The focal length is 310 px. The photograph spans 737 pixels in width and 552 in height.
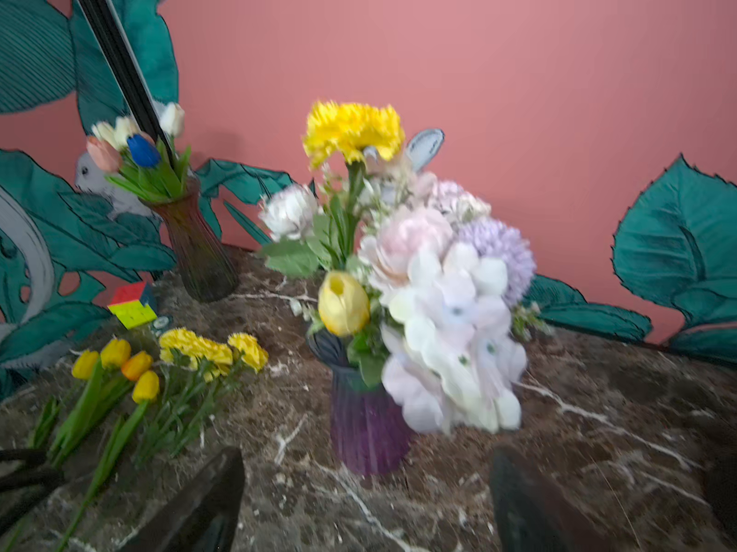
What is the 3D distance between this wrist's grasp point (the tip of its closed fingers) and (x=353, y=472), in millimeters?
346

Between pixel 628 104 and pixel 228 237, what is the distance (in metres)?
0.807

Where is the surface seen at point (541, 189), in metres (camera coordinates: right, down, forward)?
(0.261, -0.121, 0.474)

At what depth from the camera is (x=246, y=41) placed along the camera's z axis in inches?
20.08

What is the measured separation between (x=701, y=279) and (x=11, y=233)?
108.0 centimetres

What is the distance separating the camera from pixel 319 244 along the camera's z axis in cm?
28.3

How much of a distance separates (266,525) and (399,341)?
335 millimetres

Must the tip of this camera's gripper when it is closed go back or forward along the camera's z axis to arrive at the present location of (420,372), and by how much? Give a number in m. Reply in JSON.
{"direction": "forward", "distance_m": 0.065}

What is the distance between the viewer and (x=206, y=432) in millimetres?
436

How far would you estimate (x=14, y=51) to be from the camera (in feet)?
1.564

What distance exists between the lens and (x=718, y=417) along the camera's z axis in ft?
1.368

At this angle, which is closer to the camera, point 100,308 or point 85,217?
point 85,217

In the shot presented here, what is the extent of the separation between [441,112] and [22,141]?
67.3 centimetres

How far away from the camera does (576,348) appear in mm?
510

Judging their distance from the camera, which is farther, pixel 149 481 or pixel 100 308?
pixel 100 308

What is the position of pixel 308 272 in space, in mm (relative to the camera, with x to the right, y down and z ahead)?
(-58, -3, 296)

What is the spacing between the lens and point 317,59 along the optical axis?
487mm

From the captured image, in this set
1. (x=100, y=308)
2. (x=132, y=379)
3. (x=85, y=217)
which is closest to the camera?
(x=132, y=379)

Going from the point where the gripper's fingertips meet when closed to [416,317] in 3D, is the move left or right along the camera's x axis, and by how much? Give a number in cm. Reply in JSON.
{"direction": "right", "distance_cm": 2.5}

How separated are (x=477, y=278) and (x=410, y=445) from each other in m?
0.318

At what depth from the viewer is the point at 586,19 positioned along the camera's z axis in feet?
1.178

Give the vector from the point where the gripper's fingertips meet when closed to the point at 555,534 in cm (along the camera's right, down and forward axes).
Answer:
(3.9, -0.4, -3.2)

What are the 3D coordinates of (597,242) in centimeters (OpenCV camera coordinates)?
(35.3, -4.8, 48.5)

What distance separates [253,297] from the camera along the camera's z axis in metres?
0.641

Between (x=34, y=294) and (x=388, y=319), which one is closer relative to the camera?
(x=388, y=319)

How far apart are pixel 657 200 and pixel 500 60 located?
0.276 meters

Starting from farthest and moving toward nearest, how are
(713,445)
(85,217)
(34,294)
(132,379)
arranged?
(85,217), (34,294), (132,379), (713,445)
